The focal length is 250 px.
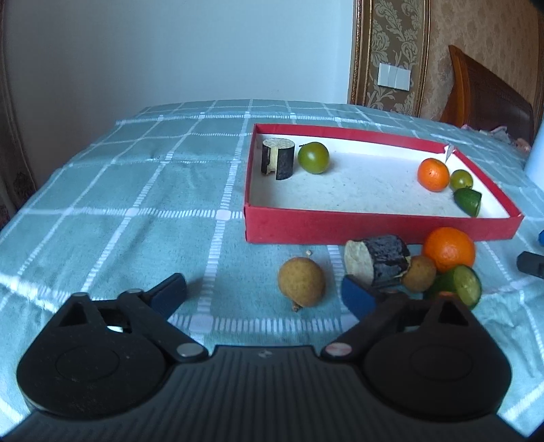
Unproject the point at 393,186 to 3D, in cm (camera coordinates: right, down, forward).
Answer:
(14.5, -3.3, 25.9)

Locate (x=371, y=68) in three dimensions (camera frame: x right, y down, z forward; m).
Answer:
(0.373, -0.516, 0.725)

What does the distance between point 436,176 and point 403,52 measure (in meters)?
0.810

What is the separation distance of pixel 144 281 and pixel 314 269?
0.363 feet

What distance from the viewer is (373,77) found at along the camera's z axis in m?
0.748

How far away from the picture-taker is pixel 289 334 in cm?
12.9

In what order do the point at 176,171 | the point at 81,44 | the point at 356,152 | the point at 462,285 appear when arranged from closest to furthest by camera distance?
the point at 462,285
the point at 176,171
the point at 356,152
the point at 81,44

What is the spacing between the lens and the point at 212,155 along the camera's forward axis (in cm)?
30.9

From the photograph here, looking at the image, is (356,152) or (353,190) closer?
(353,190)

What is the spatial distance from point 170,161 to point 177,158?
0.011 metres

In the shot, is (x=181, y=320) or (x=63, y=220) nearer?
(x=181, y=320)

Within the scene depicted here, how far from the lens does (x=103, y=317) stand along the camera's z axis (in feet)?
0.261

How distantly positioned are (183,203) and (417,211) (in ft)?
0.753

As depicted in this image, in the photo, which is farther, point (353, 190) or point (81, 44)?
point (81, 44)

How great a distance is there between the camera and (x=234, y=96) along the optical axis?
0.764m

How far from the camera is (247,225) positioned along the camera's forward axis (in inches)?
6.81

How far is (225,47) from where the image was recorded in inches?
25.90

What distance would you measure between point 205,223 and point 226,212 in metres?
0.023

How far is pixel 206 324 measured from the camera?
0.132 m

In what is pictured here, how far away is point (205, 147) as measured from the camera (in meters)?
0.332

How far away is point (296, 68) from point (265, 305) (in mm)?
826

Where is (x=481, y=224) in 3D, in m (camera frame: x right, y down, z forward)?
(0.200, 0.008, 0.170)

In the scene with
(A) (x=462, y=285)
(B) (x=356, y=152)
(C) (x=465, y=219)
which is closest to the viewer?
(A) (x=462, y=285)
